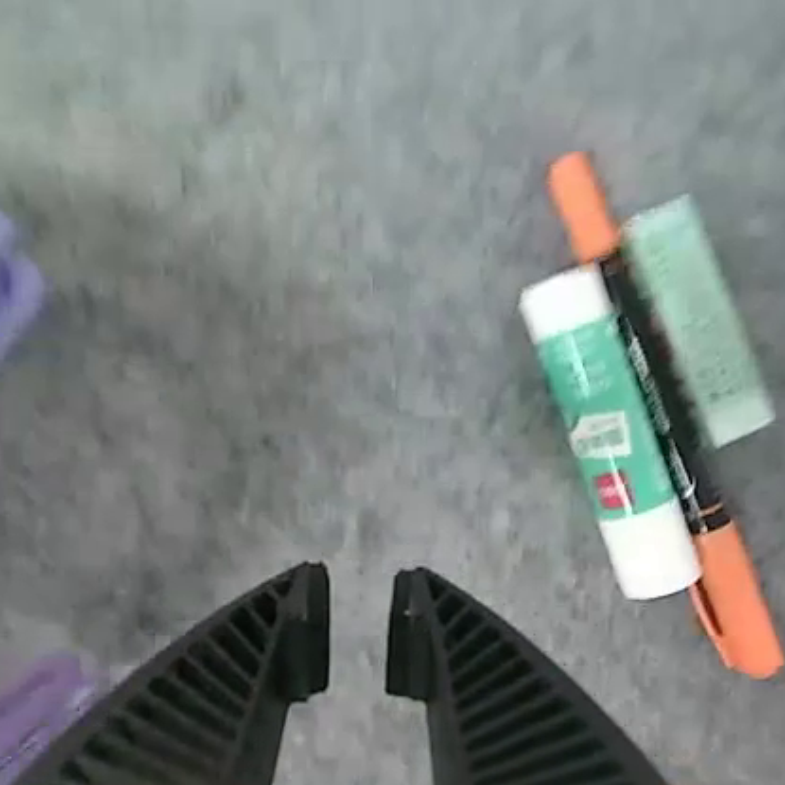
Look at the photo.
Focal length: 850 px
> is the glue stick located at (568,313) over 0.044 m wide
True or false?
False
